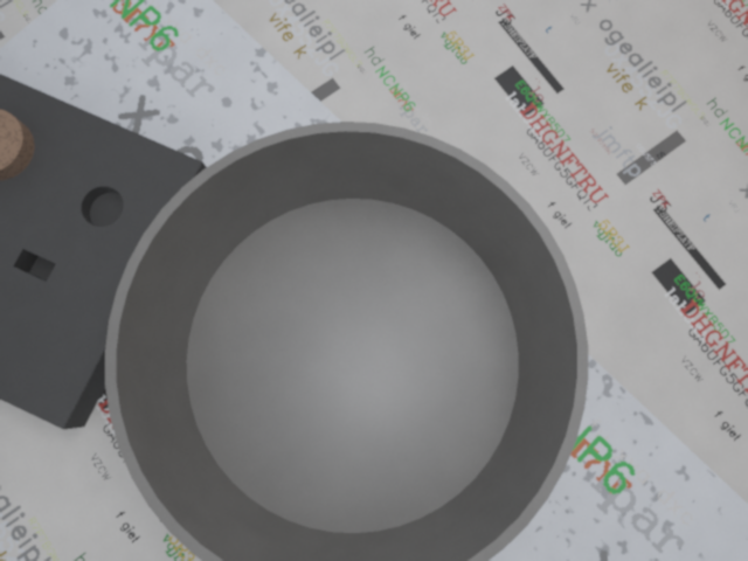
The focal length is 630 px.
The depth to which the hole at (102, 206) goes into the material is 0.012 meters.
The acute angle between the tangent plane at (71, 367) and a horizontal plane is 0 deg.
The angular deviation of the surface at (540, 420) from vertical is 5 deg.
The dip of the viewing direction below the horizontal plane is 80 deg.
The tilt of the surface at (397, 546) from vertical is 8 deg.
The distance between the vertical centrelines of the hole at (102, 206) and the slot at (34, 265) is 0.050 meters.
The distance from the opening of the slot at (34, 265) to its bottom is 0.017 meters.
